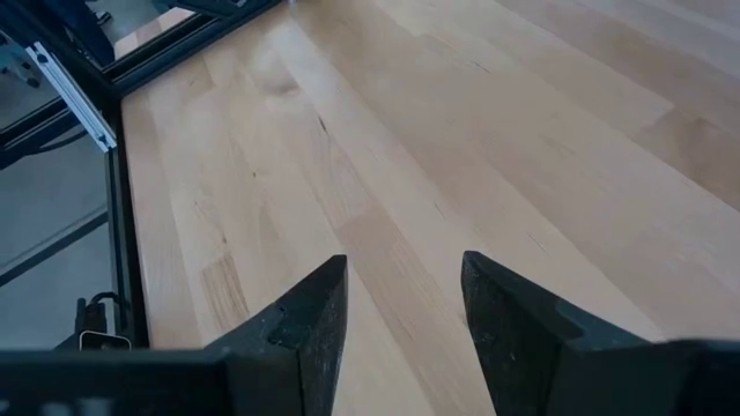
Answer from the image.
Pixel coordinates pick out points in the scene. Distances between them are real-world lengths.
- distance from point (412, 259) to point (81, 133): 54.0 cm
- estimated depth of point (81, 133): 54.3 cm
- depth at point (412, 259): 29.3 cm
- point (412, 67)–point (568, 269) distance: 26.6 cm
